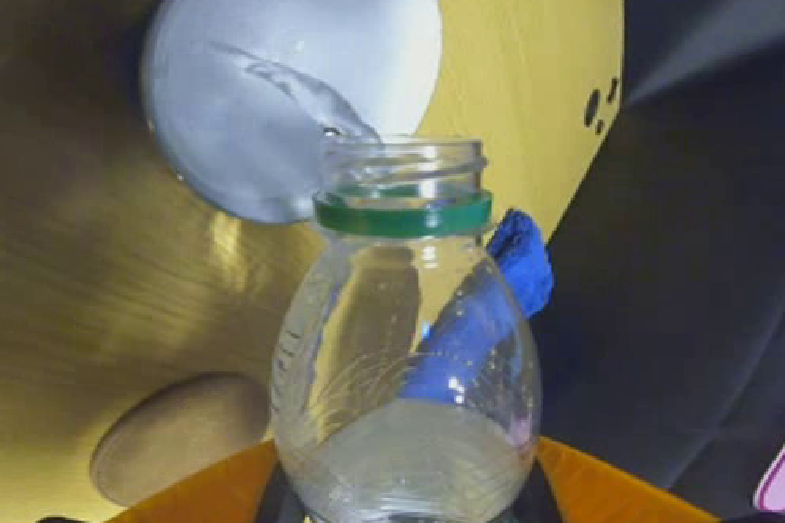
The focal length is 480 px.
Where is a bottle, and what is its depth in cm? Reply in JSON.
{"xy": [401, 365], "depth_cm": 9.1}
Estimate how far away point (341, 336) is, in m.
0.09
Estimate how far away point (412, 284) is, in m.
0.09
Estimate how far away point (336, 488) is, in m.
0.10
